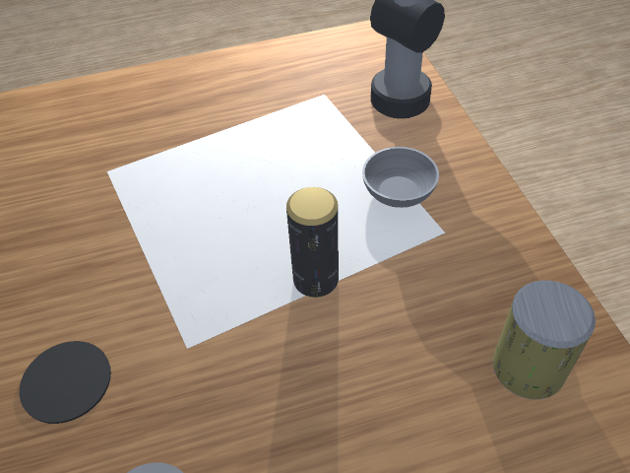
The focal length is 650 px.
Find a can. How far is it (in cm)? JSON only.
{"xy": [313, 240], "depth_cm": 66.1}
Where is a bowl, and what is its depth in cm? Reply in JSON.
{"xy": [400, 176], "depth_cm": 85.9}
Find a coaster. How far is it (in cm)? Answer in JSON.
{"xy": [65, 382], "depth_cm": 67.9}
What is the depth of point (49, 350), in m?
0.705
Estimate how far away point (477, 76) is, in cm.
251.2
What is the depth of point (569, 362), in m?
0.598
